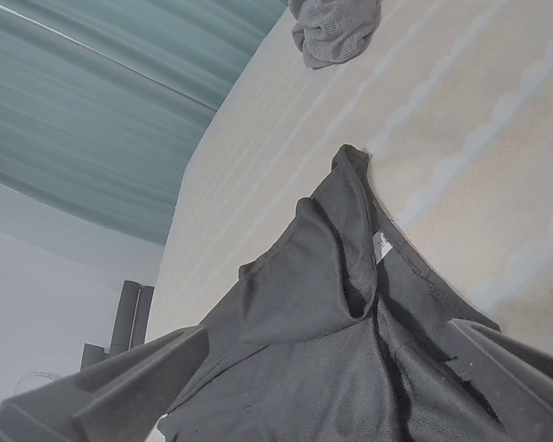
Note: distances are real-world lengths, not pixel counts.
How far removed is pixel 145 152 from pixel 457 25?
204.9 cm

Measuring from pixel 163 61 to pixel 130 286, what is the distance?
189.4cm

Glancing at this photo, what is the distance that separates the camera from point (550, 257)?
0.081 metres

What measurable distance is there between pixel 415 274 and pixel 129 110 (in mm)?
1942

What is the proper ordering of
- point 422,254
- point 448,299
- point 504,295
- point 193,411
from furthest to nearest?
point 193,411, point 422,254, point 448,299, point 504,295

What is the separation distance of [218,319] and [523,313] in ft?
1.141

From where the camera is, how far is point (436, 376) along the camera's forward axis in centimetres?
10.5

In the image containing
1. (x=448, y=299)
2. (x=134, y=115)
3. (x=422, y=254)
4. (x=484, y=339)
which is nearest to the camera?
(x=484, y=339)

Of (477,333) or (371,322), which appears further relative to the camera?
(371,322)

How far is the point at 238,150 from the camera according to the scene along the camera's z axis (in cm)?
60.3

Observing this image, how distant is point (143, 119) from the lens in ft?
5.346

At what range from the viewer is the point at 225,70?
143.2cm

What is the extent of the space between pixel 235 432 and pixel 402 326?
0.230 metres

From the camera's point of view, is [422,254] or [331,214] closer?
[422,254]

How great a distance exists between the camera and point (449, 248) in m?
0.132

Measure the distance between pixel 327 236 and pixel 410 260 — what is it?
2.93 inches

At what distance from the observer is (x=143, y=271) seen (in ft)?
7.933

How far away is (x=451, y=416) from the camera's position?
92 mm

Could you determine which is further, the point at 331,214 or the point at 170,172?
the point at 170,172

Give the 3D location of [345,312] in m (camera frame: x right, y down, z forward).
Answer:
(0.043, 0.060, 0.162)

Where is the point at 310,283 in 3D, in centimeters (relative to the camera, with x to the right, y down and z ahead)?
(2.7, 5.2, 21.3)

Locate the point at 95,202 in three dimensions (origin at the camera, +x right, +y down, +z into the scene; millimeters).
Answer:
(-1619, -139, 2145)

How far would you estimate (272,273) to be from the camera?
0.872 feet
